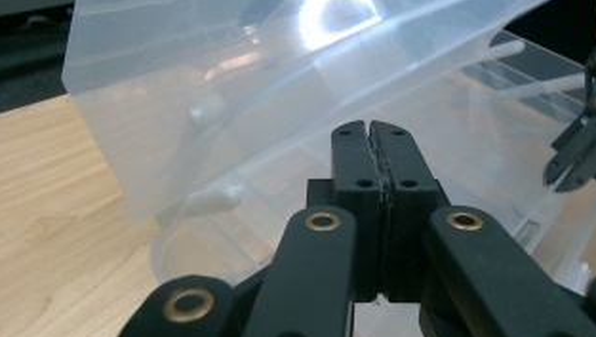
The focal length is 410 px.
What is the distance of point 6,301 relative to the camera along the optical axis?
1.010 ft

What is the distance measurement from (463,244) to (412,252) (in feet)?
0.064

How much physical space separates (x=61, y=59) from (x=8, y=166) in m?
1.581

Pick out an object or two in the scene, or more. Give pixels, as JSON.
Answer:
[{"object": "raised lid", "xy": [296, 40]}]

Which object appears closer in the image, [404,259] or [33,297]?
[404,259]

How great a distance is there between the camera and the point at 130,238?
0.353 metres

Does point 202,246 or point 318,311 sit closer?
point 318,311

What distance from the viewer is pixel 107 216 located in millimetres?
369

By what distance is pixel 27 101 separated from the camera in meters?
1.539

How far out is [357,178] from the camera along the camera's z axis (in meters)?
0.091

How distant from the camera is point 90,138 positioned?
1.452 ft

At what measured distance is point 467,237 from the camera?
71 millimetres

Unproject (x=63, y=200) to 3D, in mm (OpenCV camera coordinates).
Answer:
(-203, 28, 378)

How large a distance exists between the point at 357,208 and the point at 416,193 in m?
0.013

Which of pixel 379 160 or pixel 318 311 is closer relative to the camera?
pixel 318 311

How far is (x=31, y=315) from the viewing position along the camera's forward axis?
30.2 cm

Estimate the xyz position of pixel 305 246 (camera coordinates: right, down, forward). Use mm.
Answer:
(1, 13, 71)
